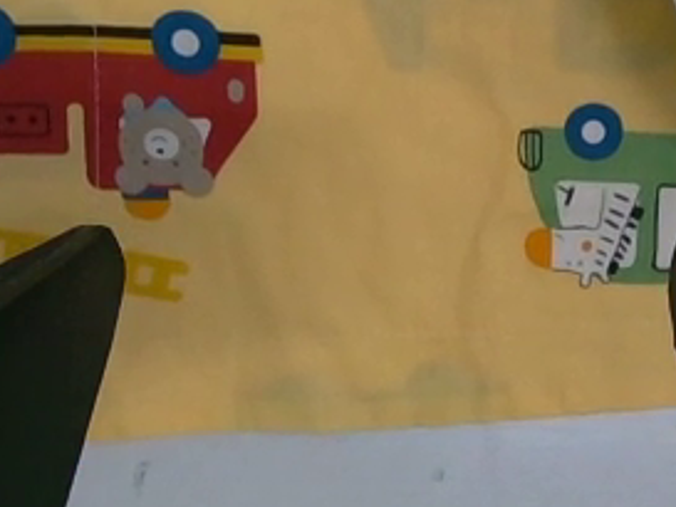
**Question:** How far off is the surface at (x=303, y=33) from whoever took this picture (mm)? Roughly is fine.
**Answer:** Depth: 274 millimetres.

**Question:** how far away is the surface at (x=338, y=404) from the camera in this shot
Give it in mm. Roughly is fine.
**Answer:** I'd estimate 308 millimetres.

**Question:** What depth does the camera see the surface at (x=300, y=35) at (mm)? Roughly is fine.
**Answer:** Its depth is about 274 millimetres.

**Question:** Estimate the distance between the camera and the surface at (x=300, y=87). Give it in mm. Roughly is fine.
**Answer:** 279 millimetres from the camera.

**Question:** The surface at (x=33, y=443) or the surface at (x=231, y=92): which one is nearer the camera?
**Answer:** Pretty sure it's the surface at (x=33, y=443).

